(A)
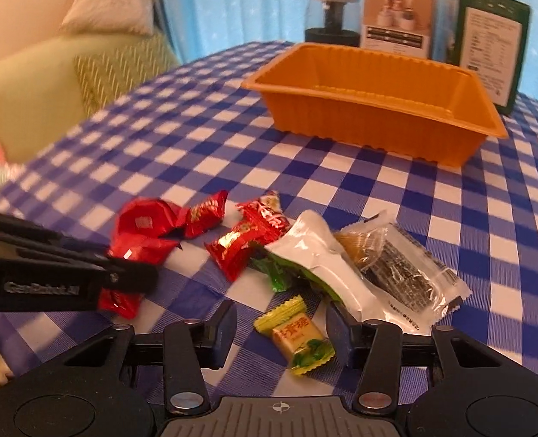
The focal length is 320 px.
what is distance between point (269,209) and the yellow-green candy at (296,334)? 3.9 in
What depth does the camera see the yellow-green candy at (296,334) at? 6.5 in
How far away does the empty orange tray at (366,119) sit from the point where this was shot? 11.7 in
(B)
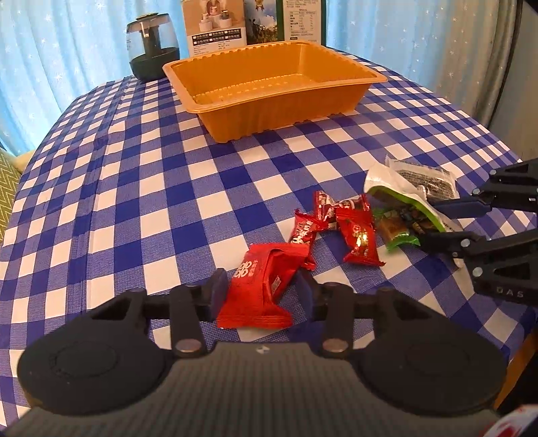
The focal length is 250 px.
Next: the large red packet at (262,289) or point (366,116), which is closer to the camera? the large red packet at (262,289)
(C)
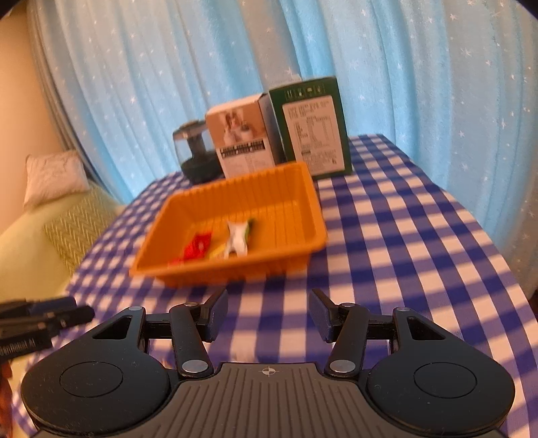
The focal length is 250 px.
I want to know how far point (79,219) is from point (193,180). 35.1 in
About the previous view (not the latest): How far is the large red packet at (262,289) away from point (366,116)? 12.1 in
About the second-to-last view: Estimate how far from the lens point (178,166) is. 10.3 in
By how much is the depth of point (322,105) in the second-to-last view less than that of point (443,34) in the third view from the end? 6.9 in
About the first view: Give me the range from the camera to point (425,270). 7.0 in
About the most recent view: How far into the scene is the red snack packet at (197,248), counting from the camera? 15.3 in
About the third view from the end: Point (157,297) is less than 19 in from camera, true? yes
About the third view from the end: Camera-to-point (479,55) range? 15.1 in
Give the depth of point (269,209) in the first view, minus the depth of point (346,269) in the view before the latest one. 2.3 in
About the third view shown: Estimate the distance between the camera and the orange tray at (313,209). 12.6 in
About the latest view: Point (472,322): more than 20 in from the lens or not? no
